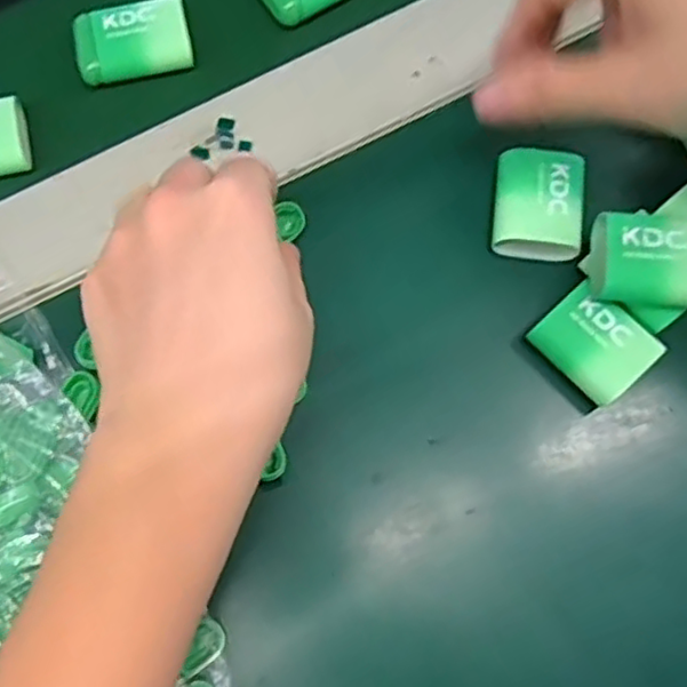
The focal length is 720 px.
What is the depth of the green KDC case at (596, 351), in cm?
29.1
